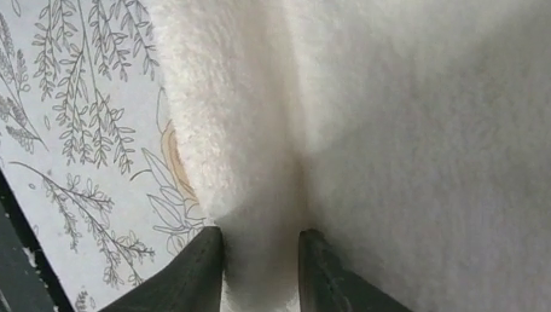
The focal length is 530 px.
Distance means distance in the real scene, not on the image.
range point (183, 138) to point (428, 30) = 69 millimeters
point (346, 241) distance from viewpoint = 137 millimeters
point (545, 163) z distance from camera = 109 millimeters
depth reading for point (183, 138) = 144 millimeters
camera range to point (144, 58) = 180 millimeters
